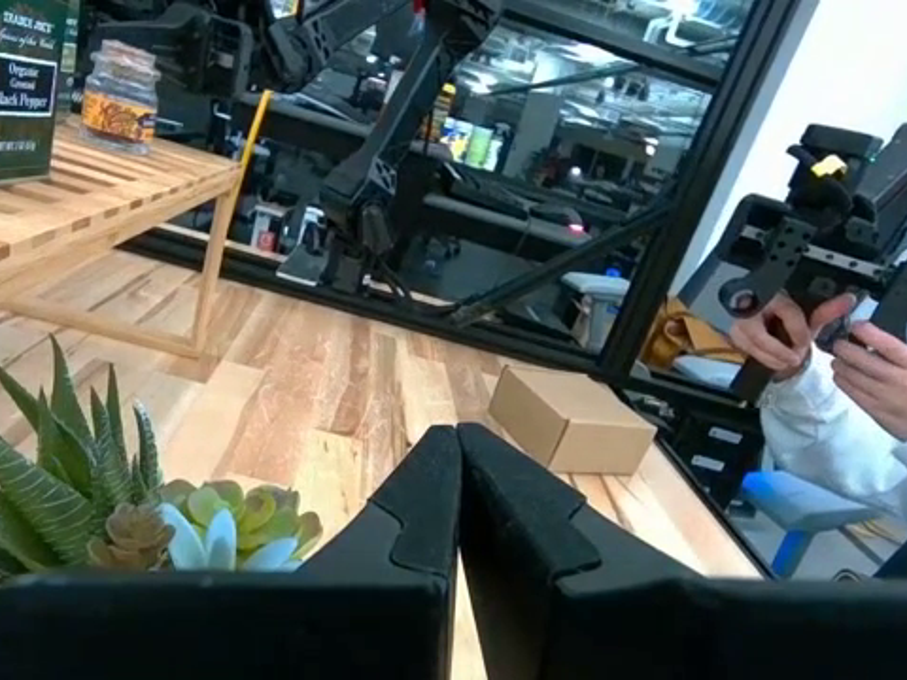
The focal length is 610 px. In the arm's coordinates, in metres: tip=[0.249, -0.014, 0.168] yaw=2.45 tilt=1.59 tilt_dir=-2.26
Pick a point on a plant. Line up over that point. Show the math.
Plant: at (125, 495)
Going straight down, the gripper lands: below the picture
Gap right in the picture ≈ -0.074 m
Gap up in the picture ≈ 0.067 m
Picture right, in the arm's axes = (cos(yaw), sin(yaw)) = (cos(2.45), sin(2.45)) = (-0.770, 0.638)
Picture up, in the arm's axes = (-sin(yaw), cos(yaw)) = (-0.638, -0.770)
Move = gap right × picture right + gap up × picture up = -0.074 × (-0.770, 0.638) + 0.067 × (-0.638, -0.770) = (0.014, -0.099) m
Target = tip + move = (0.249, -0.014) + (0.014, -0.099) = (0.263, -0.113) m
Length of the move = √(0.014² + (-0.099)²) = 0.100 m
Lined up to begin with (within 0.02 m)? 0.100 ≥ 0.02, so no
